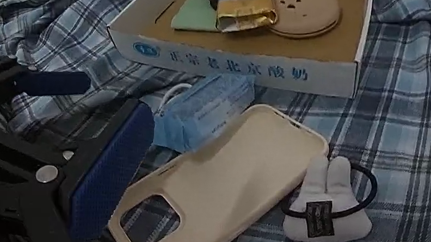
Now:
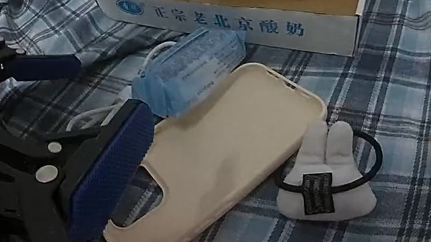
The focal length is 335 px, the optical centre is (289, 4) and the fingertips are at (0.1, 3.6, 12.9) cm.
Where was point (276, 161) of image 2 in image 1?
[282, 191]
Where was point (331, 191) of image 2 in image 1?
[331, 216]
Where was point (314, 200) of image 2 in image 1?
[316, 224]
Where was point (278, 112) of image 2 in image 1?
[284, 149]
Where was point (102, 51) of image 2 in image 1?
[120, 90]
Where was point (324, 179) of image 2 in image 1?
[325, 206]
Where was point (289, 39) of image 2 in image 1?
[294, 83]
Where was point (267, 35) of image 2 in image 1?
[274, 79]
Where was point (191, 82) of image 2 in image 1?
[206, 122]
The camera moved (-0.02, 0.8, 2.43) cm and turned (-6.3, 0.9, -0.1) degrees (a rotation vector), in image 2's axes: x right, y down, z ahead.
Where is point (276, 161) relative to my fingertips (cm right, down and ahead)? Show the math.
Match in image 1: (282, 191)
Lens distortion: too large to triangulate
Depth by eye ≈ 16.6 cm
Right of the camera ≈ -0.7 cm
Down from the camera ≈ 8.4 cm
Offset = (right, down, depth) - fingertips = (-0.7, 8.4, 16.6) - (0.1, 3.6, 12.9) = (-0.8, 4.8, 3.7) cm
Would the fingertips close on that exact spot? no
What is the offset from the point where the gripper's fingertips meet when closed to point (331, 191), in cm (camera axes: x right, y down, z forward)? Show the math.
Match in image 1: (331, 216)
Lens distortion: too large to triangulate
Depth by eye ≈ 13.5 cm
Right of the camera ≈ 1.9 cm
Down from the camera ≈ 8.5 cm
Offset = (right, down, depth) - fingertips = (1.9, 8.5, 13.5) - (0.1, 3.6, 12.9) = (1.8, 4.9, 0.6) cm
Would the fingertips close on that exact spot? no
